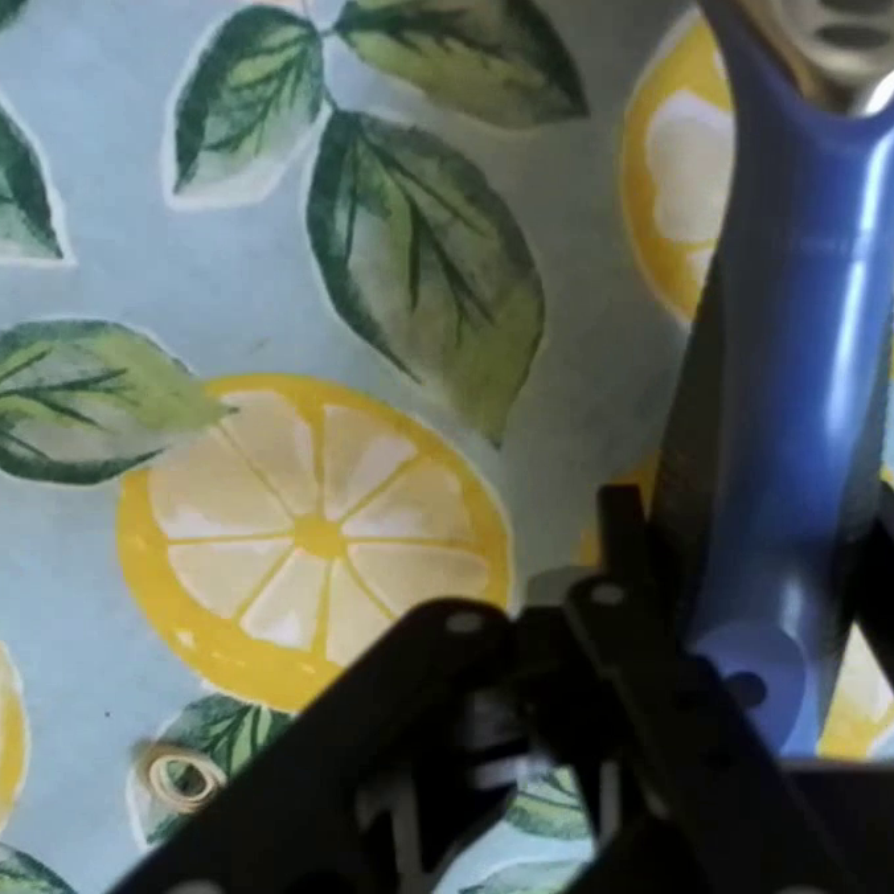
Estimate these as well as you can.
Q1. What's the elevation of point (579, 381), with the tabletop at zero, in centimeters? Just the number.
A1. 0.0

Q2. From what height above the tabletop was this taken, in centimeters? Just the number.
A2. 17.2

